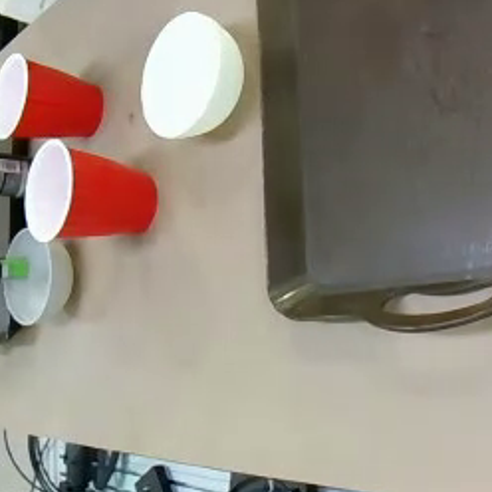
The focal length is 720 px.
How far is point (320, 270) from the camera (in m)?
0.531
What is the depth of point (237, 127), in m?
0.618
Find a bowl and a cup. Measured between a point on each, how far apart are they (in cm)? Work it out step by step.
Bowl: pixel (195, 70), depth: about 59.2 cm
Cup: pixel (80, 193), depth: about 64.0 cm
Offset in the image plane: about 14.4 cm
Depth offset = 64.0 - 59.2 = 4.8 cm
Distance = sqrt(offset in the image plane^2 + depth offset^2) = sqrt(14.4^2 + 4.8^2) = 15.2 cm
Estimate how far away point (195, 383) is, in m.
0.659
